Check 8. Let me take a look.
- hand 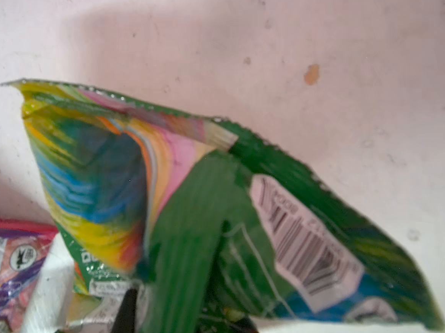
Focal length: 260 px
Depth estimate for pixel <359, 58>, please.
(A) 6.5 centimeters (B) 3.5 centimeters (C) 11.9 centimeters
(C)
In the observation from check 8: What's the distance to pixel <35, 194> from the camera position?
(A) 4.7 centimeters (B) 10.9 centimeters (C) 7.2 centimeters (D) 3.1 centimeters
(B)
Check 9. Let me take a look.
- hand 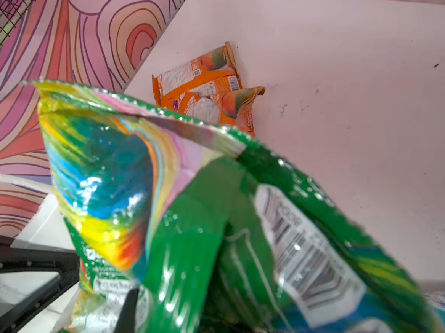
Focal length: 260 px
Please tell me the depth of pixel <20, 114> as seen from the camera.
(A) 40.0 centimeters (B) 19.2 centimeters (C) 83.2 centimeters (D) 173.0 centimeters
(A)
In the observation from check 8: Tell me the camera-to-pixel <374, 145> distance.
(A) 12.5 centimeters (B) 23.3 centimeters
(A)
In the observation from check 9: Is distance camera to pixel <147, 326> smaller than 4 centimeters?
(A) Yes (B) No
(B)
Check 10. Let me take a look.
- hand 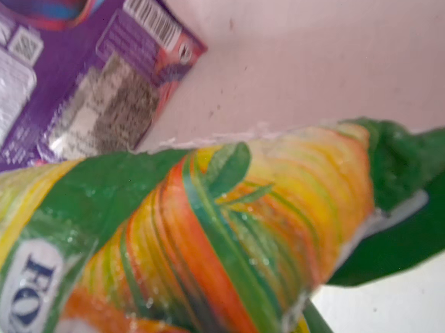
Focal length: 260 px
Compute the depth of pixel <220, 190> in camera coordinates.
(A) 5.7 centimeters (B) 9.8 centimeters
(A)
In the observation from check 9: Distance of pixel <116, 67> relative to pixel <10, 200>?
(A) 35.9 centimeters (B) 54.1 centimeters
(A)
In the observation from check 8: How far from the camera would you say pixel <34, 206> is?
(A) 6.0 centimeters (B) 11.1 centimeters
(B)
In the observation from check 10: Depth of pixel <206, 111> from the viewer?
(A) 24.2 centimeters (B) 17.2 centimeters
(B)
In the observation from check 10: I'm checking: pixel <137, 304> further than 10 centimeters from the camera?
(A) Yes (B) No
(B)
